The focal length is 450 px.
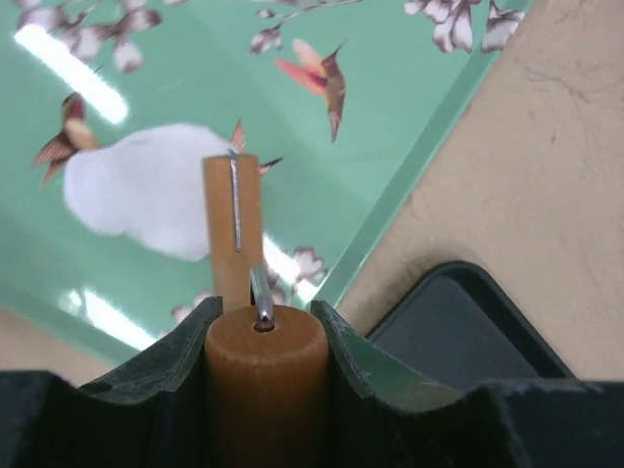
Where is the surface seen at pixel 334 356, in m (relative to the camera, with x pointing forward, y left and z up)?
(0.101, -0.005, -0.028)

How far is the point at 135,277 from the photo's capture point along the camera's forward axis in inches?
11.50

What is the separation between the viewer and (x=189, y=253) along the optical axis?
300 mm

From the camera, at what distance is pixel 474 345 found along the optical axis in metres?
0.373

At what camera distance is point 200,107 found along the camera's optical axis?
0.952 ft

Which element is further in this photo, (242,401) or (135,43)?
(135,43)

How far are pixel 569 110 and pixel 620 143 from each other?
0.188ft

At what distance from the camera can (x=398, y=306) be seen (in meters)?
0.328

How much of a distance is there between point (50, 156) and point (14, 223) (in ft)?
0.159

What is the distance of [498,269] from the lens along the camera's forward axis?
368mm

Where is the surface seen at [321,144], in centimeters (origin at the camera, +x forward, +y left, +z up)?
(31.6, -0.6, 6.3)

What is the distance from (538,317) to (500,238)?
3.10 inches

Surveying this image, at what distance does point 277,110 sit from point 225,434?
245 millimetres

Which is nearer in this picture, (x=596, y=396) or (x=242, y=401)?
(x=596, y=396)

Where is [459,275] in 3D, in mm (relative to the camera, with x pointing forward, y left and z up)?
(349, -111, -32)

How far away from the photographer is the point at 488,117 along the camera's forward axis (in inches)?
13.77

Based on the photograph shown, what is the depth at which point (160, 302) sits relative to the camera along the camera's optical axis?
0.299 metres

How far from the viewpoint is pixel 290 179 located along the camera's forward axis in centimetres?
31.3

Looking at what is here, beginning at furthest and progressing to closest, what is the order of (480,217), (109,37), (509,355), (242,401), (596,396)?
(509,355)
(480,217)
(109,37)
(242,401)
(596,396)

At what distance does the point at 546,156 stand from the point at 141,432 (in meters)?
0.385

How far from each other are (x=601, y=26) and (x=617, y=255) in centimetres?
18.8

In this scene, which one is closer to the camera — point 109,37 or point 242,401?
point 242,401

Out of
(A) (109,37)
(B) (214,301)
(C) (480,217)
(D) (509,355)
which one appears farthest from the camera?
(D) (509,355)
